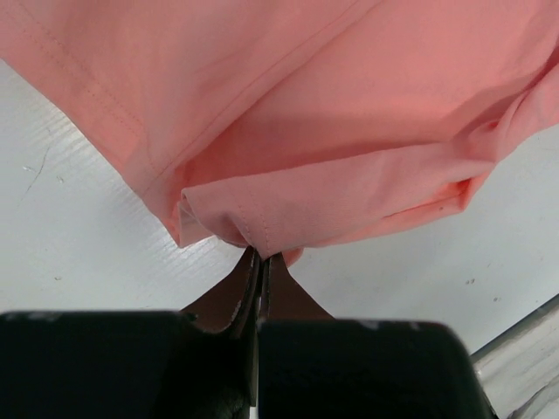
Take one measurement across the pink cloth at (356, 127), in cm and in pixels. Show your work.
True size ≈ 29.6 cm
Edges: (79, 127), (543, 127)
Apparent size = 543 − 79 = 464 px
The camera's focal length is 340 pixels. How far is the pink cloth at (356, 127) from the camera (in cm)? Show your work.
Distance from the camera = focal length × true size ÷ apparent size = 340 × 29.6 ÷ 464 = 21.7 cm
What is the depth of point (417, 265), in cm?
27.7
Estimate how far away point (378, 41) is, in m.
0.194
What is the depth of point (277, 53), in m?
0.180
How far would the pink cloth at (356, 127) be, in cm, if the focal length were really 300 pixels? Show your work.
Distance from the camera = focal length × true size ÷ apparent size = 300 × 29.6 ÷ 464 = 19.1 cm
